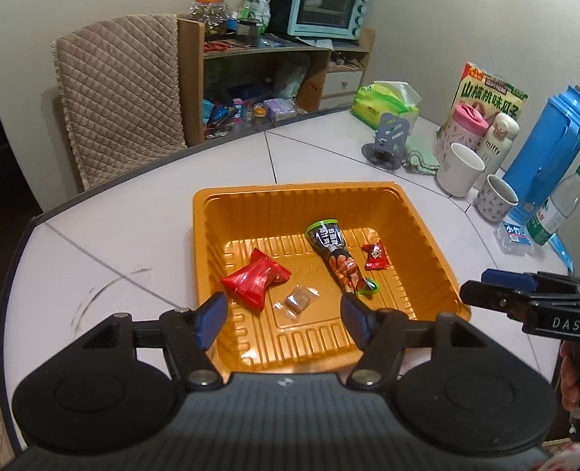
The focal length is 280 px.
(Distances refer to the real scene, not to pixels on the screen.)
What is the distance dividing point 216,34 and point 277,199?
0.910 m

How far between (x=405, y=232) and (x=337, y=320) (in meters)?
0.149

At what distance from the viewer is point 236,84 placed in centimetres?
120.4

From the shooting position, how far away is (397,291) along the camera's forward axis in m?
0.339

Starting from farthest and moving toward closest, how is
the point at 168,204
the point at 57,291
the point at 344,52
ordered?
the point at 344,52
the point at 168,204
the point at 57,291

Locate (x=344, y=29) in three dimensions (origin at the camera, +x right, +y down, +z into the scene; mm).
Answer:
(261, -968, 1034)

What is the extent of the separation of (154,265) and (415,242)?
327mm

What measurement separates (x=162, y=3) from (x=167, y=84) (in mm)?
382

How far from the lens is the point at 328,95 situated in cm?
118.1

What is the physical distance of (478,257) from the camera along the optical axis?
15.97 inches

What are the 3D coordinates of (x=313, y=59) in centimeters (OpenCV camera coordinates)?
(10.7, -77.5, 105.6)

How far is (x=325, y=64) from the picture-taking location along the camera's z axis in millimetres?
1041

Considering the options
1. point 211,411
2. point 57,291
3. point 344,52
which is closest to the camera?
point 211,411

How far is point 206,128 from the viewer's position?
3.113 ft

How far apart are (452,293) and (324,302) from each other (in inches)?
5.92

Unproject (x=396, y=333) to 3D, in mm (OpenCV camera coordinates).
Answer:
(35, 32, 83)

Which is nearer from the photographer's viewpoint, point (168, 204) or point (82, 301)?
point (82, 301)

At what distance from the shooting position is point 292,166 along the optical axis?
0.469m

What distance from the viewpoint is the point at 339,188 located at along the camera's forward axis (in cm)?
34.6

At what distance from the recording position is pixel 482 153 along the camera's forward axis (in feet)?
1.617

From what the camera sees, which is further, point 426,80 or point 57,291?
point 426,80

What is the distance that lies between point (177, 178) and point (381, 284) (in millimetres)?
340

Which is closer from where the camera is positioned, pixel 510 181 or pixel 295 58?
pixel 510 181
